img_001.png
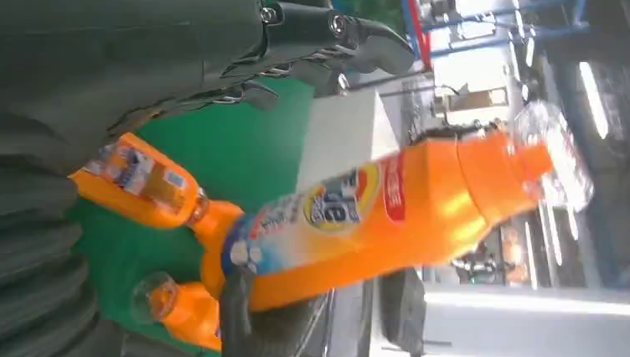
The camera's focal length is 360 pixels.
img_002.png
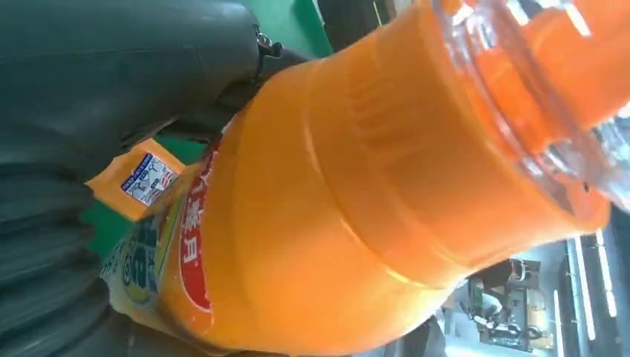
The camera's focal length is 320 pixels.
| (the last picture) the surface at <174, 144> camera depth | 41.3 cm |
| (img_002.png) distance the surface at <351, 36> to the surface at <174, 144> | 54.3 cm |
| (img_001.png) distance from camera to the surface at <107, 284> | 42.3 cm |
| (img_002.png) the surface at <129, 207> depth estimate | 30.7 cm |
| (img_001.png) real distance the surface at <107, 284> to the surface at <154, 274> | 5.2 cm |
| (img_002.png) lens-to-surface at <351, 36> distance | 77.5 cm |
